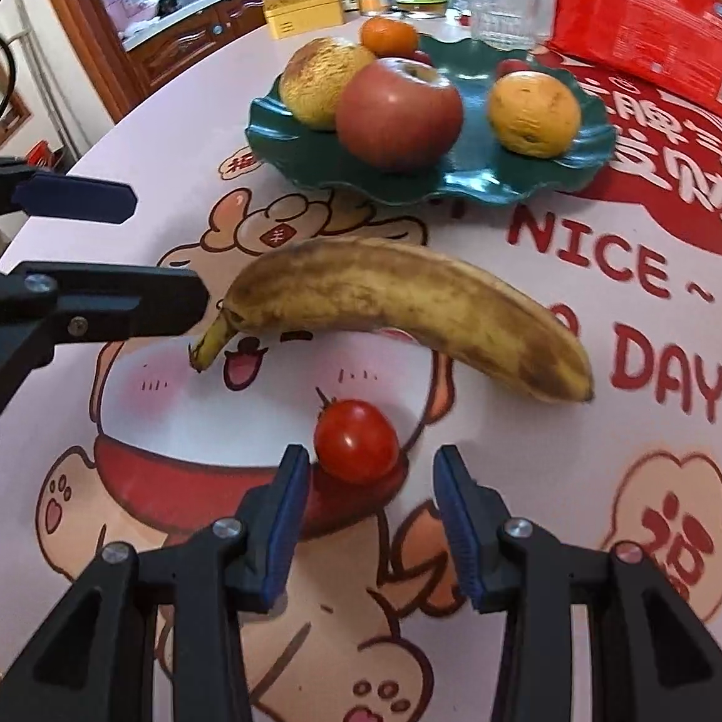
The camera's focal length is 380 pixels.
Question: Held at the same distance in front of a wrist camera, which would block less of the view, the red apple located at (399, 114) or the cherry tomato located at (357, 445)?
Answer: The cherry tomato.

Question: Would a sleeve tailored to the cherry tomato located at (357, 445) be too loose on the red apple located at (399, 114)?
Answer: No.

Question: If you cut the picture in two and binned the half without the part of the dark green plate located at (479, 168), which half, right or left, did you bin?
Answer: Left.

